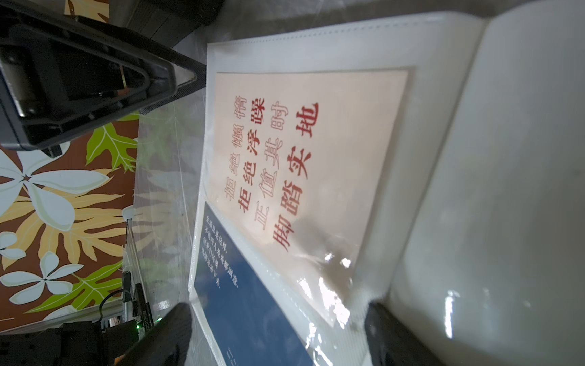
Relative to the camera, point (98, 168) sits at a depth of 48.2 centimetres.
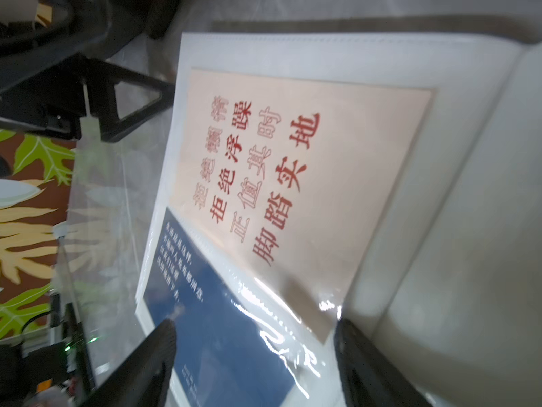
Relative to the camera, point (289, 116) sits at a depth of 10.2 centimetres.
